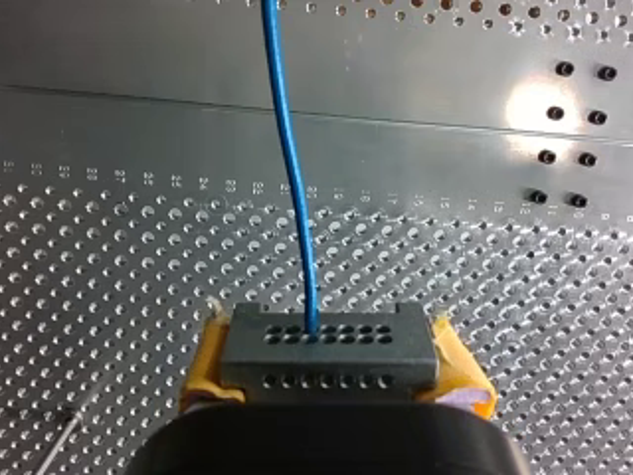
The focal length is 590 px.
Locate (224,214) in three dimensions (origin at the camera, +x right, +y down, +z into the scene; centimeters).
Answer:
(-6.9, -1.7, 44.4)

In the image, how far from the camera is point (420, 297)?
18.28 inches

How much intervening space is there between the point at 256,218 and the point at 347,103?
4.21 inches

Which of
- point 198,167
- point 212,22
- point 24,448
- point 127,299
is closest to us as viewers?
point 212,22

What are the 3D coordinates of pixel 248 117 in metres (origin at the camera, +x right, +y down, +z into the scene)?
(-0.048, -0.085, 0.424)

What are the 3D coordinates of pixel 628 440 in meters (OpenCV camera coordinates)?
(0.265, 0.172, 0.502)

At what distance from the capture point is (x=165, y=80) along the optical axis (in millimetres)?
417

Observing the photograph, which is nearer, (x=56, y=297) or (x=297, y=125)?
(x=297, y=125)

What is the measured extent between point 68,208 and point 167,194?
0.074m

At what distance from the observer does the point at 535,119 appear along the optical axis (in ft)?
1.397

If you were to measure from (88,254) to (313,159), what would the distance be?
0.608 ft

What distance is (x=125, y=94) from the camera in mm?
419

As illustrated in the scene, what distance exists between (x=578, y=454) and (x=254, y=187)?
0.356 meters

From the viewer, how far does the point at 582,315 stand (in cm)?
46.9

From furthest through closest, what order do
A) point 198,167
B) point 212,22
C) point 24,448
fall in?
point 24,448 → point 198,167 → point 212,22

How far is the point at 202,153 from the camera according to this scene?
1.414 ft

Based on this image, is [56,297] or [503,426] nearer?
[56,297]

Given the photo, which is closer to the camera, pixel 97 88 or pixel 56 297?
pixel 97 88

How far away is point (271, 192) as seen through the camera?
0.440 m

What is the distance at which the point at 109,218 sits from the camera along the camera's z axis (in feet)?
1.459

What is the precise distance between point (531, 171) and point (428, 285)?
4.47 inches

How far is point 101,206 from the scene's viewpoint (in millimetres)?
442

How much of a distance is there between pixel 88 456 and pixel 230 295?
192 mm
